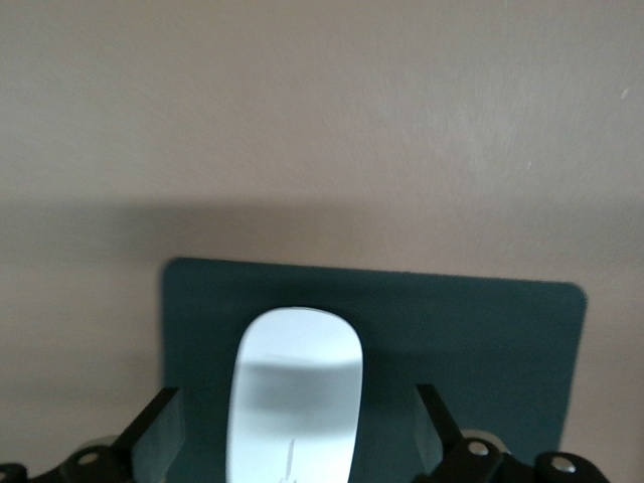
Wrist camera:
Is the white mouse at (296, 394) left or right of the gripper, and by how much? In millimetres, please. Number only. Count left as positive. 3
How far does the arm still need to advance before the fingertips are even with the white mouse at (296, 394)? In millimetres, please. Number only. 14
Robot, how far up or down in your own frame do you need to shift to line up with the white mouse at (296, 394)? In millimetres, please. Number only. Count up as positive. -7
